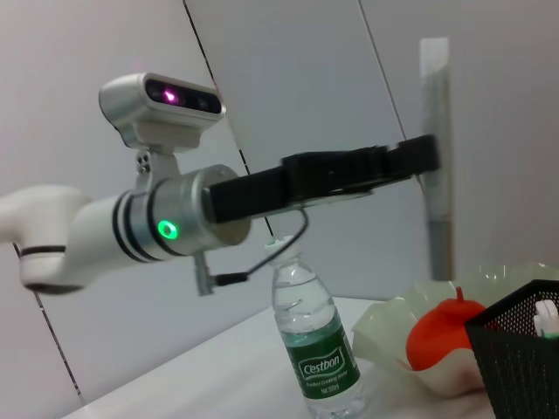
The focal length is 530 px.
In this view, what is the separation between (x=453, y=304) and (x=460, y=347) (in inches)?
2.12

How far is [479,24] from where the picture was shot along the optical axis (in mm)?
513

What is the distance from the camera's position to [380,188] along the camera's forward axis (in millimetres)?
712

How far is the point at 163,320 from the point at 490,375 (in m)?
0.655

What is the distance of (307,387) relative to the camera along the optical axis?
1.637 ft

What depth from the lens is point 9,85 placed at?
81.6cm

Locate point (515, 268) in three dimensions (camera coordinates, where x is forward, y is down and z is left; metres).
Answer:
(0.572, 0.062, -0.247)

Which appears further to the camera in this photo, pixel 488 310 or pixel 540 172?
pixel 540 172

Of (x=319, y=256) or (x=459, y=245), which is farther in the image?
(x=319, y=256)

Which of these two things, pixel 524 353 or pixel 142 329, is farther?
pixel 142 329

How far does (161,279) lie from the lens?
0.901 m

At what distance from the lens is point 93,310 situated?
851 mm

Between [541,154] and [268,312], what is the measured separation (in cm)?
57.6

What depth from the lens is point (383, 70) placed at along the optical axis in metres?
0.636

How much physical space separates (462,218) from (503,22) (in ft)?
0.727

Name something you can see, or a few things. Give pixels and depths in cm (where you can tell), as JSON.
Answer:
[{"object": "fruit plate", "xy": [393, 336], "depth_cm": 57.4}, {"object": "art knife", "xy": [436, 87]}]

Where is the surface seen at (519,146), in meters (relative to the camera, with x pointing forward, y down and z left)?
(0.523, -0.063, -0.229)

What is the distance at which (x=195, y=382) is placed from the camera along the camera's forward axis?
740mm
